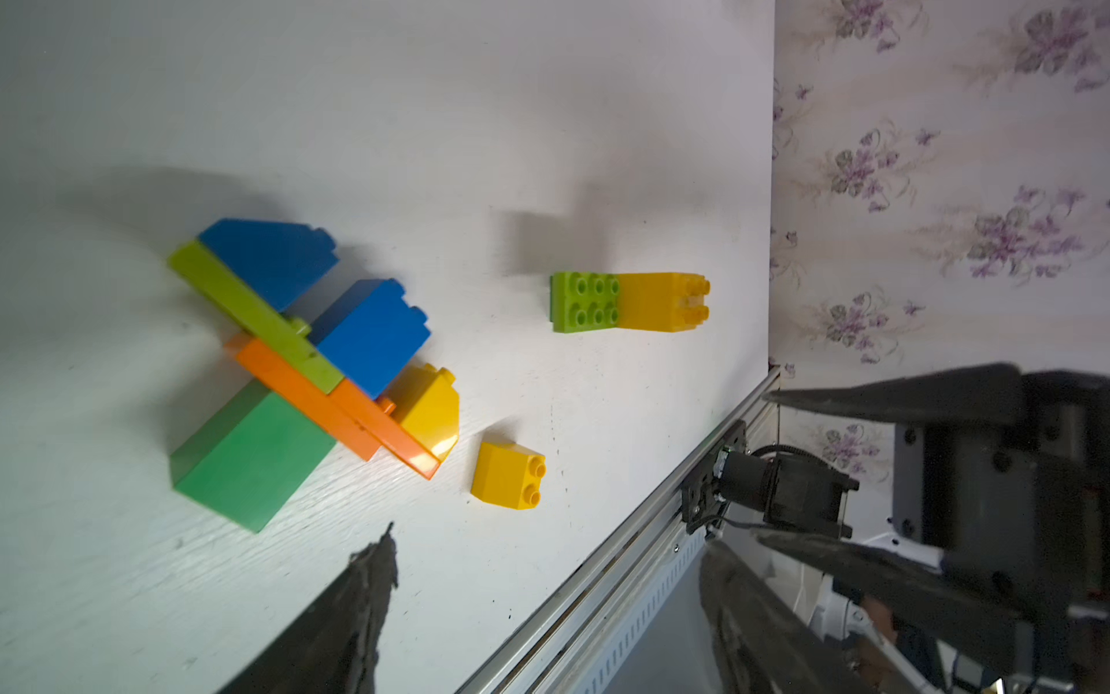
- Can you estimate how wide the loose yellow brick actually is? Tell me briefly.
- About 43 millimetres across.
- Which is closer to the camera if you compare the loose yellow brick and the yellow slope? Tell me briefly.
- The yellow slope, it seems.
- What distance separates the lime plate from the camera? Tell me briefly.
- It's 220 millimetres away.
